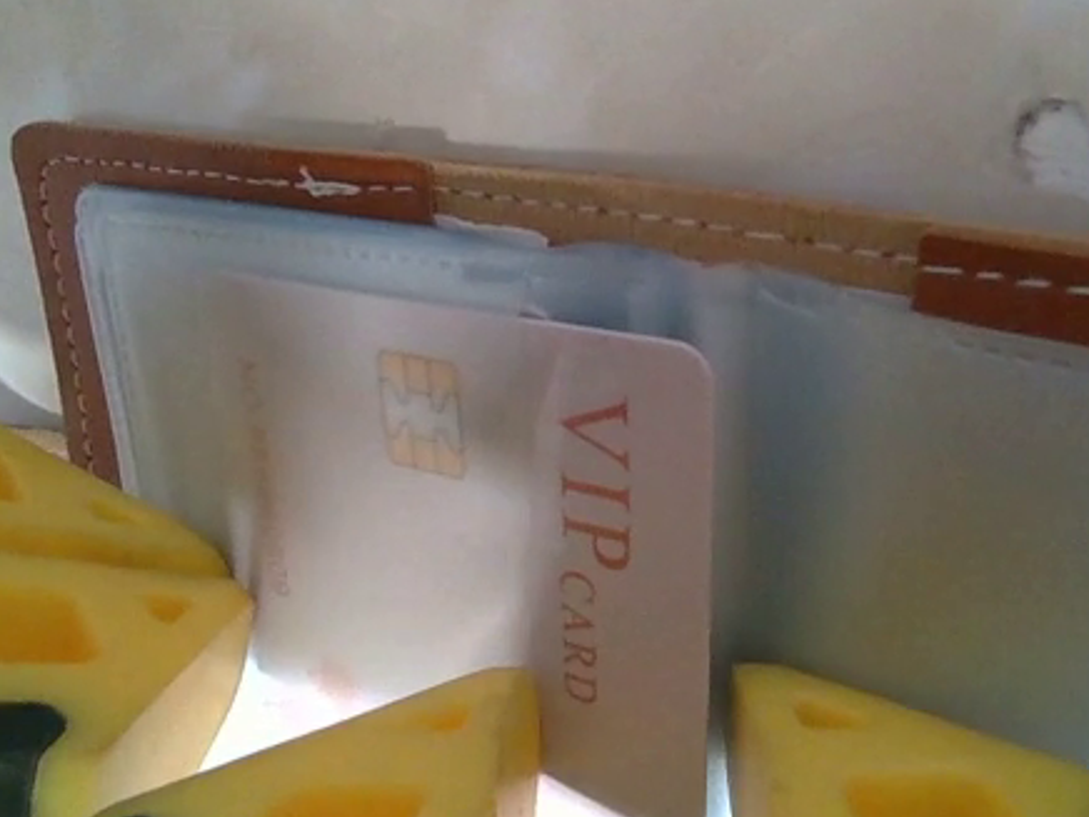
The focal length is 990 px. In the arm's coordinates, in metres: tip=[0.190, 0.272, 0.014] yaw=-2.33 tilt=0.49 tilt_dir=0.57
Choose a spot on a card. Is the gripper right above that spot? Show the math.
Card: pixel (455, 530)
Spot straight below the gripper: (633, 711)
Error right in the image ≈ -0.017 m
Error up in the image ≈ 0.017 m
Image right, in the arm's axes = (cos(yaw), sin(yaw)) = (cos(-2.33), sin(-2.33)) = (-0.688, -0.725)
Image up, in the arm's axes = (-sin(yaw), cos(yaw)) = (0.725, -0.688)
Move = error right × image right + error up × image up = -0.017 × (-0.688, -0.725) + 0.017 × (0.725, -0.688) = (0.024, 0.001) m
Goal = tip + move = (0.190, 0.272) + (0.024, 0.001) = (0.214, 0.273) m
Distance to move = √(0.024² + 0.001²) = 0.024 m
Lined up (within 0.02 m)? 0.024 ≥ 0.02, so no
